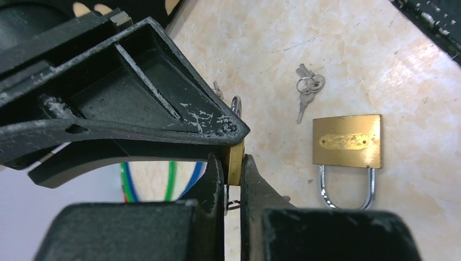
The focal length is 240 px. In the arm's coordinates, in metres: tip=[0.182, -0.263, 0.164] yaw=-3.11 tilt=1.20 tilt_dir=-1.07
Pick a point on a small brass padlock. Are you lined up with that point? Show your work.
Small brass padlock: at (346, 141)
Where the gripper would land if lowered straight down: (335, 159)
Error right in the picture ≈ 0.012 m
Error up in the picture ≈ 0.018 m
Picture right, in the arm's axes = (cos(yaw), sin(yaw)) = (cos(-3.11), sin(-3.11)) = (-1.000, -0.032)
Picture up, in the arm's axes = (-sin(yaw), cos(yaw)) = (0.032, -1.000)
Move = error right * picture right + error up * picture up = 0.012 * (-1.000, -0.032) + 0.018 * (0.032, -1.000) = (-0.011, -0.018) m
New position = tip + move = (0.182, -0.263) + (-0.011, -0.018) = (0.171, -0.281) m
Distance to move = sqrt((-0.011)^2 + (-0.018)^2) = 0.021 m
Lined up (within 0.02 m)? 0.021 >= 0.02, so no
